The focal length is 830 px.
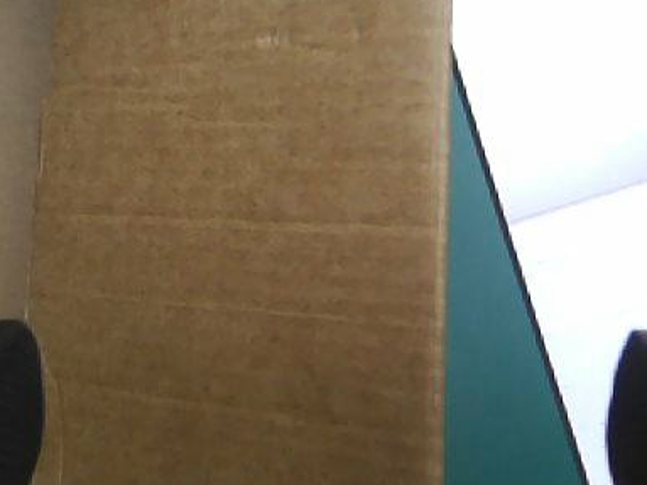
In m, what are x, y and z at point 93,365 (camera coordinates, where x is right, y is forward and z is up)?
(-0.051, 0.187, -0.027)

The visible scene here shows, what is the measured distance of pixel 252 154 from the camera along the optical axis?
17.1 centimetres

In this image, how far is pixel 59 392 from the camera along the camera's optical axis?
191 mm

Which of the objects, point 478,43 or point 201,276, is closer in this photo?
point 201,276

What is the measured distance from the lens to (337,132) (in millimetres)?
164

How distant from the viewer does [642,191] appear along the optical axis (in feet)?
1.34

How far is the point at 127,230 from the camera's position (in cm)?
18.5

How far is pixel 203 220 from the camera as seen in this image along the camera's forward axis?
176mm

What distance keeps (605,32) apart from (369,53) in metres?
0.30

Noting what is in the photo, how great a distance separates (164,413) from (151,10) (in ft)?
0.29

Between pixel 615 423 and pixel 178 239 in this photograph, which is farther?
pixel 178 239

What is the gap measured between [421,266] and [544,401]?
13.0cm

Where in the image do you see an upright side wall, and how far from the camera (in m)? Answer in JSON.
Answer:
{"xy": [245, 223], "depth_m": 0.172}

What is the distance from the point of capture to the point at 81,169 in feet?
0.63

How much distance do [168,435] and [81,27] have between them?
0.310 feet

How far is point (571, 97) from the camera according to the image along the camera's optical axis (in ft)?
1.39

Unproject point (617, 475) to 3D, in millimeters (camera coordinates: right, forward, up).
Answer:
(42, 123, -33)
